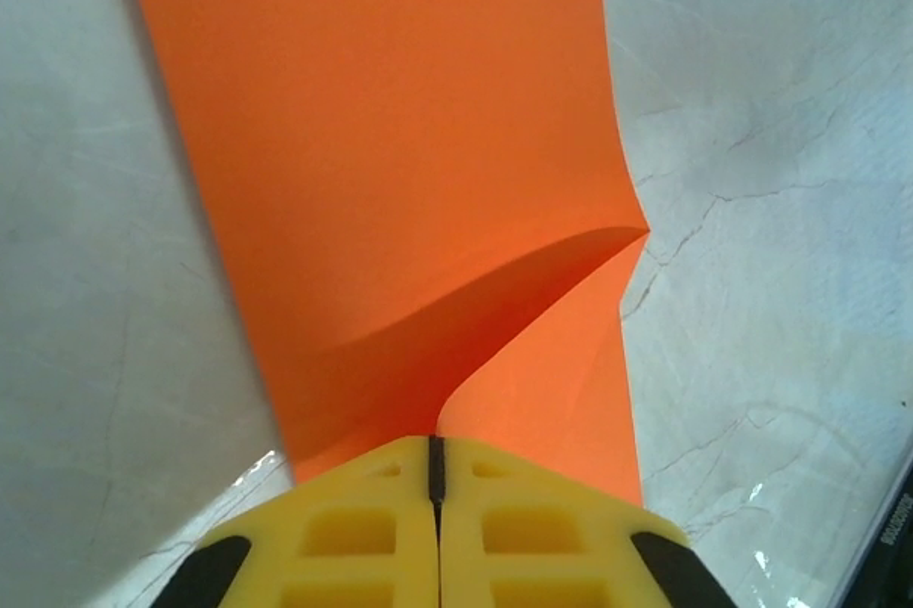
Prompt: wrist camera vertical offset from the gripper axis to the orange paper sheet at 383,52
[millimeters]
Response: Go 57 mm up.

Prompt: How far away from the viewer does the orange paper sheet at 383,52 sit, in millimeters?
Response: 106 mm or so.

